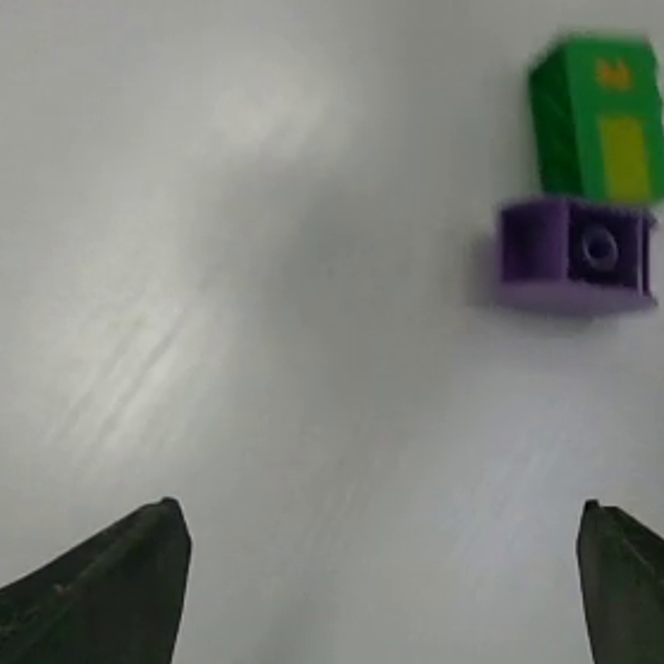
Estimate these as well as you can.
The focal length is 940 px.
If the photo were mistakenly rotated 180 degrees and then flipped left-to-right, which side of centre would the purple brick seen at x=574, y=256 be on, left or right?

right

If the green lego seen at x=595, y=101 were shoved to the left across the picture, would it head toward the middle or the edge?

the middle

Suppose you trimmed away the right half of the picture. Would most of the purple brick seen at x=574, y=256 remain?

no

